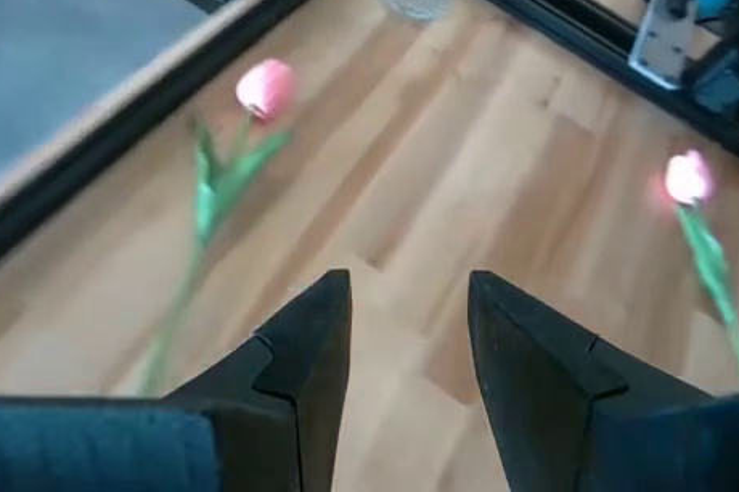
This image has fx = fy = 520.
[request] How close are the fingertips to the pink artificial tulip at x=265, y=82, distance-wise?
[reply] Around 29.5 centimetres, I'd say.
